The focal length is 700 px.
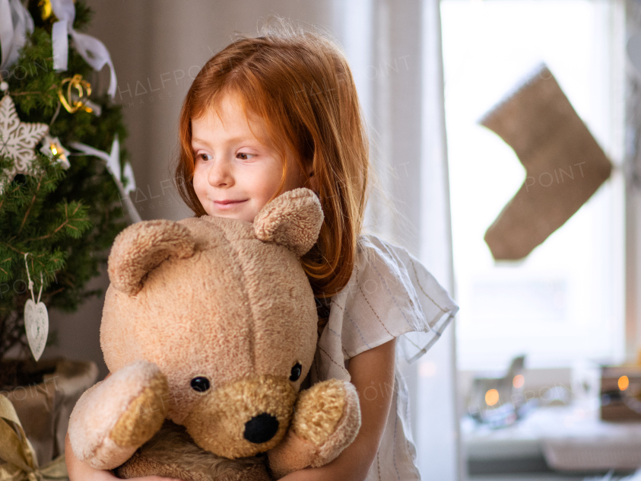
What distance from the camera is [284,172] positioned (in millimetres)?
860

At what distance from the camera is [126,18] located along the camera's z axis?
4.50 ft

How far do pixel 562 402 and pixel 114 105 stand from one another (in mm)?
1251

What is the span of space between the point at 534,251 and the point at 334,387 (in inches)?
48.3

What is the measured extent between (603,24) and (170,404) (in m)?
1.54

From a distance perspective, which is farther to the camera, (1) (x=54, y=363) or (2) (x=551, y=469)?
(2) (x=551, y=469)

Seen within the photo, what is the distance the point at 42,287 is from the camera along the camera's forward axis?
0.88 m

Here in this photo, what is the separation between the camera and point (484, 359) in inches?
70.6

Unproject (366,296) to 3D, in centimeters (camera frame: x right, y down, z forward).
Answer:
(6, 7, 90)

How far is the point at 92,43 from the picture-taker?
1.06 metres

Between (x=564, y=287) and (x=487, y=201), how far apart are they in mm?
308

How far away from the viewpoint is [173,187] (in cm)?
136

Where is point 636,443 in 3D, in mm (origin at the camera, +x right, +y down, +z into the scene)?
(679, 437, 1531)

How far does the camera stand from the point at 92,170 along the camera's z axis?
3.63ft

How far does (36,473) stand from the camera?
925mm

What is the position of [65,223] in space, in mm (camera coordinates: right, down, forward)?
(-334, -22, 905)

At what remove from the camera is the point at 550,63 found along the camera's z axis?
5.78ft

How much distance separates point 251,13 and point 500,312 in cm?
96

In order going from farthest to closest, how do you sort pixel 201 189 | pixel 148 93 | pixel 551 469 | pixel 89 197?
pixel 551 469 → pixel 148 93 → pixel 89 197 → pixel 201 189

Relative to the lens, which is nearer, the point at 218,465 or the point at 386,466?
the point at 218,465

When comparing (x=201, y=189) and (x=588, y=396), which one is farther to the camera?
(x=588, y=396)

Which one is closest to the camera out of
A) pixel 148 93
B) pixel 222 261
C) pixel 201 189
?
pixel 222 261

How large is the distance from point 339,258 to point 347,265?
0.01m
